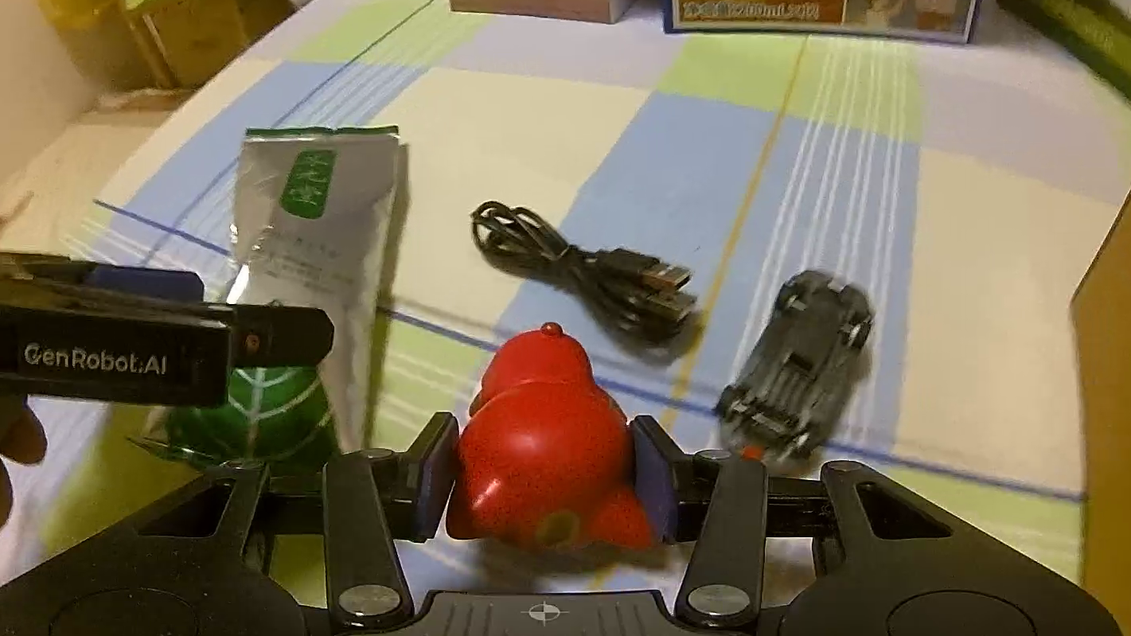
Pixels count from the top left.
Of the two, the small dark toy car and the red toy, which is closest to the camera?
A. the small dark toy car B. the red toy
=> B
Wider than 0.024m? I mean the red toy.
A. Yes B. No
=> A
